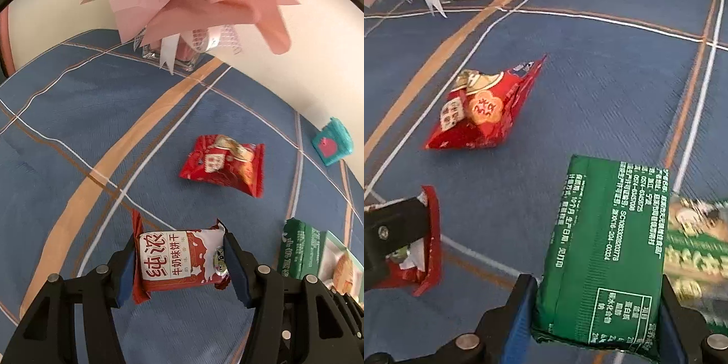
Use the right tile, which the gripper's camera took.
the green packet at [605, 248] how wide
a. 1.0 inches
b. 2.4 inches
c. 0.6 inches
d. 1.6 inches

d.

